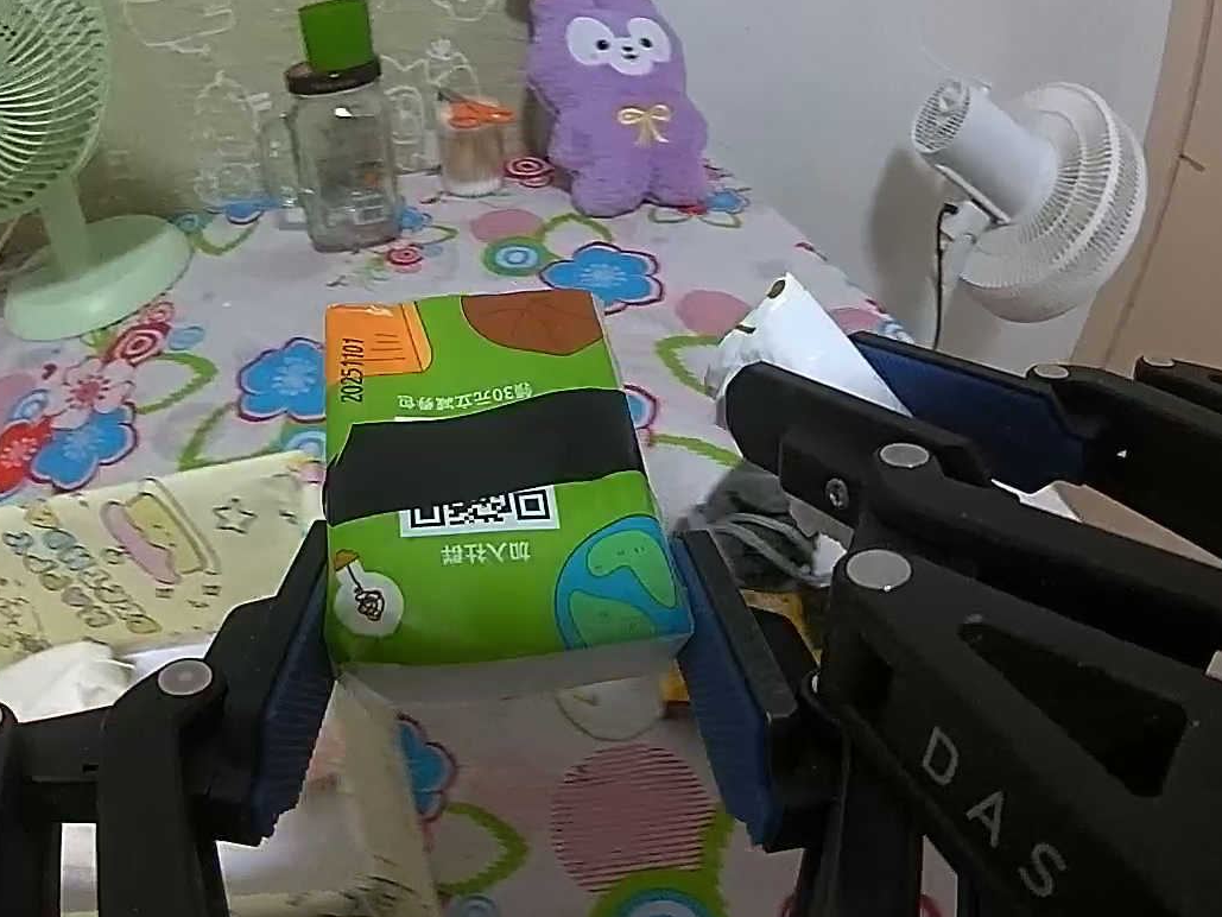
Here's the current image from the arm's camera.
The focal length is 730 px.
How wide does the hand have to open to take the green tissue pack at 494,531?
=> 1.9 inches wide.
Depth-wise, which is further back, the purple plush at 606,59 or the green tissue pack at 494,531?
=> I think the purple plush.
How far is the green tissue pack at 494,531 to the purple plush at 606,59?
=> The distance is about 20.5 inches.
